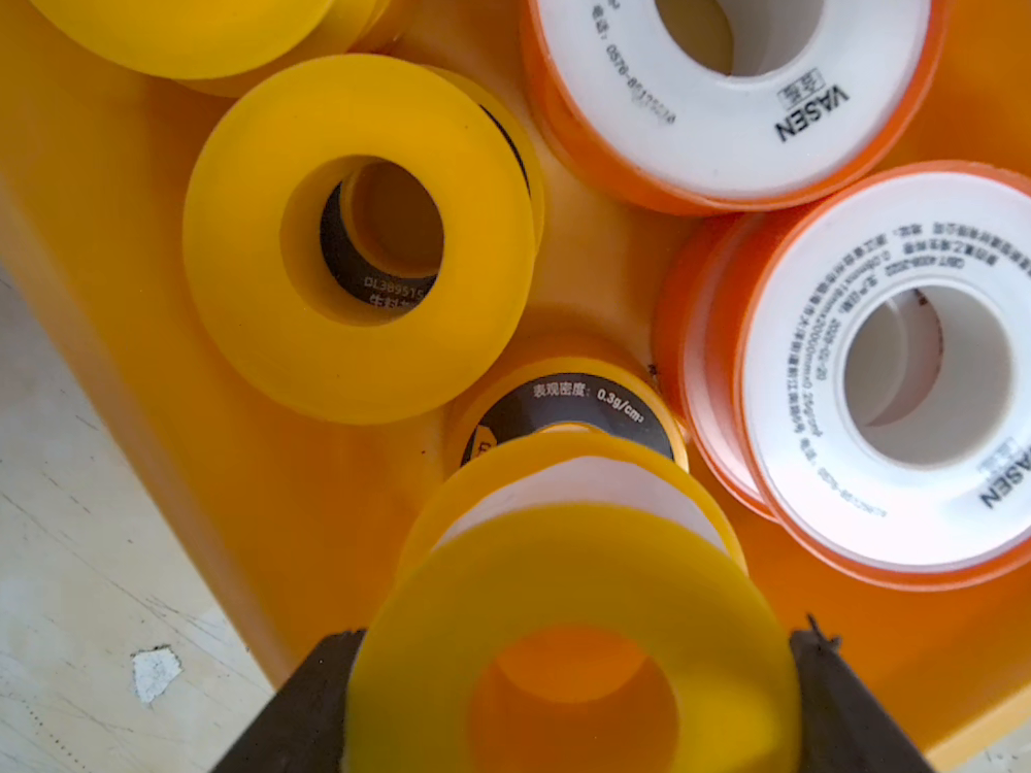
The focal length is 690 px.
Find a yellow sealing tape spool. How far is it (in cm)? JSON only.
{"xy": [359, 363], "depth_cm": 11.7}
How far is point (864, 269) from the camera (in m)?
0.118
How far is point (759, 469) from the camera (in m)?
0.122
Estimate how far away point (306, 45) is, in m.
0.115
